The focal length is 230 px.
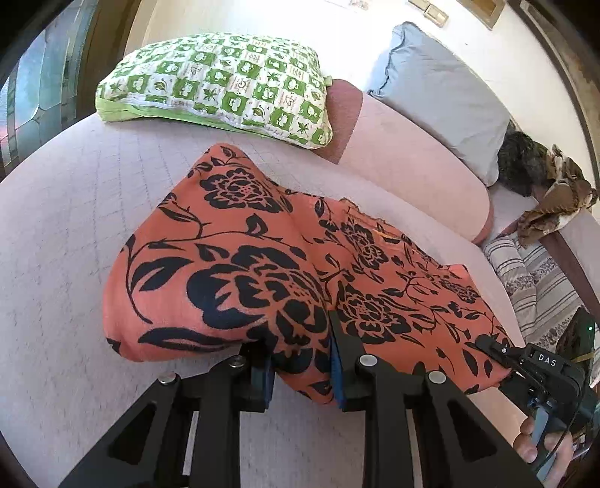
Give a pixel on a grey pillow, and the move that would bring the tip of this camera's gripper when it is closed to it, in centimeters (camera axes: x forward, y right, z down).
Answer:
(443, 94), offset (40.8, 51.0, -61.5)

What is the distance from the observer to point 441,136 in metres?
0.628

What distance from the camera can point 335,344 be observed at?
89 millimetres

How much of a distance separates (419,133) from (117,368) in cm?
84.4

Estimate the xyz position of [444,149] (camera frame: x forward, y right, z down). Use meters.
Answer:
(0.630, 0.516, -0.383)

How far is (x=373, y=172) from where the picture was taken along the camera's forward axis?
0.606 m

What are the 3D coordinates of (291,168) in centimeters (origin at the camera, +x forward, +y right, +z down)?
(38.5, -1.3, -15.8)

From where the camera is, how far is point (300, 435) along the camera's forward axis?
0.391ft

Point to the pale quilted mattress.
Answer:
(68, 263)

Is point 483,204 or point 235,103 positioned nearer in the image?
point 235,103

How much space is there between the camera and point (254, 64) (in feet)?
1.083

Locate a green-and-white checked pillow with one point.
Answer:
(225,83)

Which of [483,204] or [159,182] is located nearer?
[159,182]

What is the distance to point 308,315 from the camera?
0.086 m

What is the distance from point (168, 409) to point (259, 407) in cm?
3.0

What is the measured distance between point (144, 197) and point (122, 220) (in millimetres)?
42

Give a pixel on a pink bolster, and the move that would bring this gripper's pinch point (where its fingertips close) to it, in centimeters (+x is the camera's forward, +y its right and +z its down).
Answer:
[405,150], offset (44.6, 31.5, -35.3)

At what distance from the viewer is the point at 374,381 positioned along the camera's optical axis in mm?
64

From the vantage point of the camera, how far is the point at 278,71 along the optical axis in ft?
1.167

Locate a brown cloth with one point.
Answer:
(555,203)

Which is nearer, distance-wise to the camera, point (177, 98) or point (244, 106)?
point (177, 98)

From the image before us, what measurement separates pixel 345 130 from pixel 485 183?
0.703 meters

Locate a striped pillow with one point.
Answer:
(533,278)
